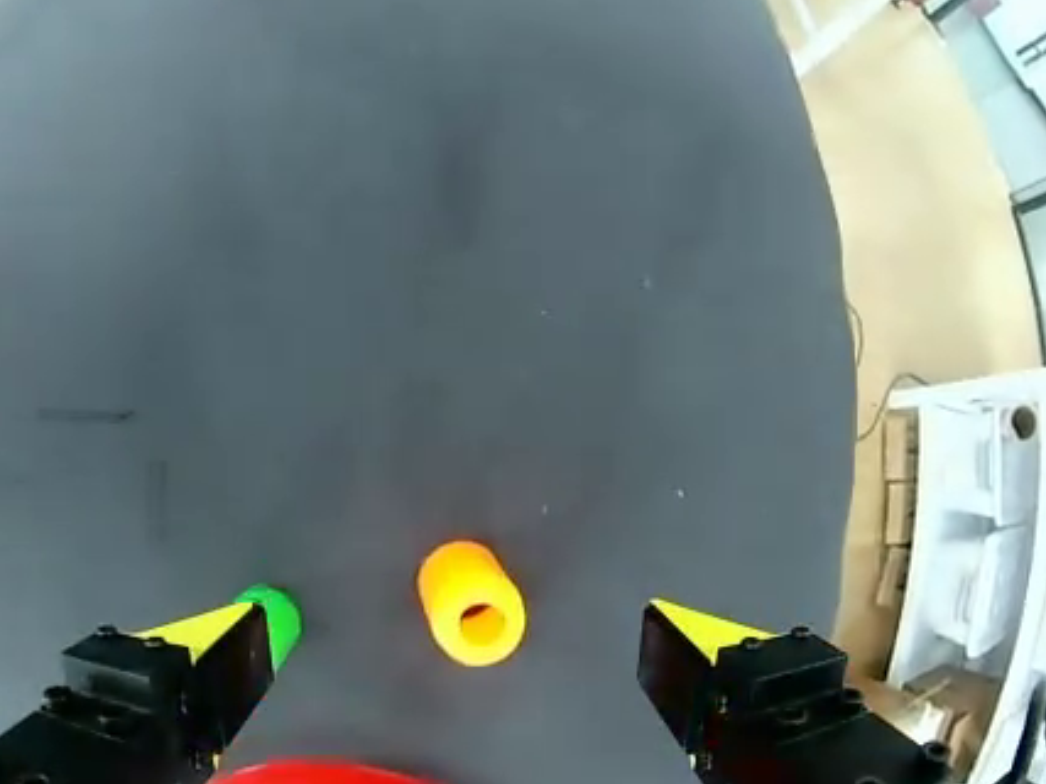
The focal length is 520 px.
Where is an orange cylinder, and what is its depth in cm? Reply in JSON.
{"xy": [471, 601], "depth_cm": 14.1}
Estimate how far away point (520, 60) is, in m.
0.201
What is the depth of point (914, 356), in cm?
110.1
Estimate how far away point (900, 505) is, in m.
1.072
